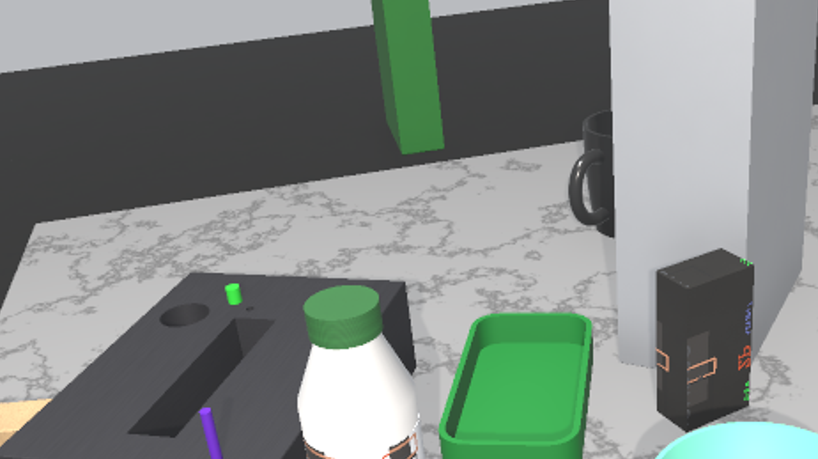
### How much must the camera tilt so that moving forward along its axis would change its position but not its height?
23°

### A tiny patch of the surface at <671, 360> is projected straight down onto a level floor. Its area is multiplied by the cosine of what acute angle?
90°

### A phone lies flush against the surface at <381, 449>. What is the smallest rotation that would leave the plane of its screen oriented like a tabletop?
89°

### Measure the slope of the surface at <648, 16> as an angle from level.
90°

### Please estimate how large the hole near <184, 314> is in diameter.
2.8 cm

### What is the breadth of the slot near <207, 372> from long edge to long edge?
2.6 cm

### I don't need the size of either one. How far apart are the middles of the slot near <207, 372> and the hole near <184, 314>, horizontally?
7.2 cm

